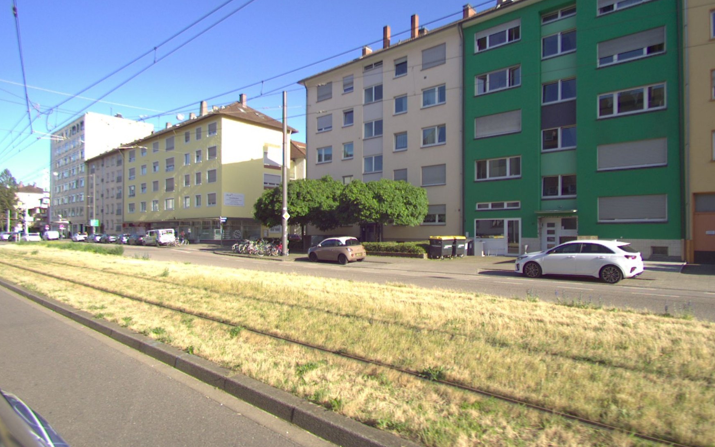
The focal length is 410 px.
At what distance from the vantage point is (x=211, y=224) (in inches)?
1977

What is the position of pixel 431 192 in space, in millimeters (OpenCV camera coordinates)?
(5314, -2182, 29351)

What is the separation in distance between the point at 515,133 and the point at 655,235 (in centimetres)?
936

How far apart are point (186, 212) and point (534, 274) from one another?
1910 inches

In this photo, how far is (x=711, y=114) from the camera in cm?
1914

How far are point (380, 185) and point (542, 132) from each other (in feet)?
34.3

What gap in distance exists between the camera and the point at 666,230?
20242mm

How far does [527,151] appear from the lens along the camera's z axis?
81.5 ft

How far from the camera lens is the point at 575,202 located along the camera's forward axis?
23.5 m

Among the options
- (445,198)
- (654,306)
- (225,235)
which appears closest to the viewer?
(654,306)

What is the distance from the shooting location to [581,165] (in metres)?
22.8

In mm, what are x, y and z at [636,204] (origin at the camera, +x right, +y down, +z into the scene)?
(14641, -969, 21154)

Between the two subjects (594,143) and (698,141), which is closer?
(698,141)

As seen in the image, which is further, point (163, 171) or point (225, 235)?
point (163, 171)

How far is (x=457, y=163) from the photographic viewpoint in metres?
28.0

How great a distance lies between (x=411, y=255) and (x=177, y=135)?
145 ft

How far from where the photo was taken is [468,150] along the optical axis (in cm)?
2749

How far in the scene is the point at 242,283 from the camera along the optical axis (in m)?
9.45

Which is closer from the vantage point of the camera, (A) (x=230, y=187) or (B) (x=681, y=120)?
(B) (x=681, y=120)

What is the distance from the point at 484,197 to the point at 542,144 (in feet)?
15.3

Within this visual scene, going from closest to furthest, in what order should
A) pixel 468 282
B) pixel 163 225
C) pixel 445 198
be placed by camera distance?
pixel 468 282, pixel 445 198, pixel 163 225

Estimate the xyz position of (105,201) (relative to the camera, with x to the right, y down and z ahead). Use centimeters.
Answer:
(-4562, -394, 7488)

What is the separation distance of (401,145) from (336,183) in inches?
234
